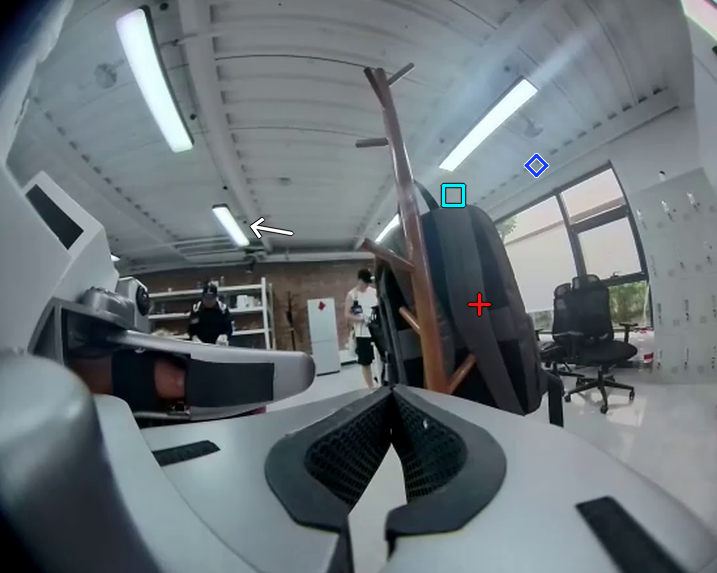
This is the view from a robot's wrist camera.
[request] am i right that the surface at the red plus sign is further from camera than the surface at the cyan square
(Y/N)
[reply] N
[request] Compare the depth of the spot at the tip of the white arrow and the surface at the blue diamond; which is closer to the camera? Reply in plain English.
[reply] Going with the surface at the blue diamond.
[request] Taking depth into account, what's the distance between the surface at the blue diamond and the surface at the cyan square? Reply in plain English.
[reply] Around 139 cm.
